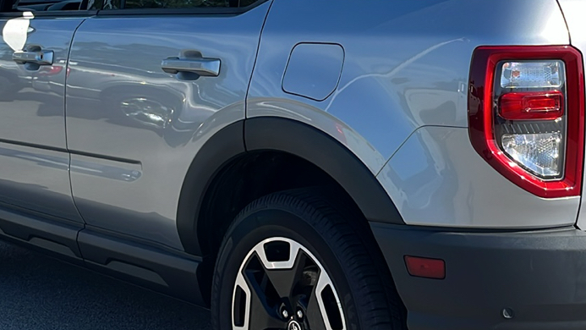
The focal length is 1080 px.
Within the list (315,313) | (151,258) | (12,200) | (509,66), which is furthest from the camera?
(12,200)

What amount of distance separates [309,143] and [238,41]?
50 cm

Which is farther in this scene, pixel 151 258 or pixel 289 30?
pixel 151 258

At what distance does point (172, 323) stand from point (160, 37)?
151cm

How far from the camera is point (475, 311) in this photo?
2.80 m

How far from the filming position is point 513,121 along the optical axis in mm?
2690

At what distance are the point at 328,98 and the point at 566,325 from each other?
91cm

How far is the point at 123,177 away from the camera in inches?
156

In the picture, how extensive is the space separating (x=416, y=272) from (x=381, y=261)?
0.21 meters

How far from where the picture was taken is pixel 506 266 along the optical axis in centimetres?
273

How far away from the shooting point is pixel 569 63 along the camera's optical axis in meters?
2.67

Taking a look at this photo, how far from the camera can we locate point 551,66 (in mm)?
2671

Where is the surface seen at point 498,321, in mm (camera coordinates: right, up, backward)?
(532, -406, -2788)

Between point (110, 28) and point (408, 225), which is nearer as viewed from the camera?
point (408, 225)

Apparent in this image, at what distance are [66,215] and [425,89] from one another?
6.66 ft

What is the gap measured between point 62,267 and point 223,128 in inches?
101

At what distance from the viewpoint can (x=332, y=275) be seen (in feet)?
10.2

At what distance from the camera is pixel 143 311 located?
4938 millimetres

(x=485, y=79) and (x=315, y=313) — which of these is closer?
(x=485, y=79)

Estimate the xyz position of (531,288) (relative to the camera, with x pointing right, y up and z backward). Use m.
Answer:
(0.61, -0.32, -2.73)

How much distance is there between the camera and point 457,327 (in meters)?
2.84

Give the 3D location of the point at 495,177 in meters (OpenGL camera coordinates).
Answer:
(0.51, -0.03, -2.71)

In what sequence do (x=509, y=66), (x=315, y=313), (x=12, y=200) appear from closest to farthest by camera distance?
(x=509, y=66) → (x=315, y=313) → (x=12, y=200)
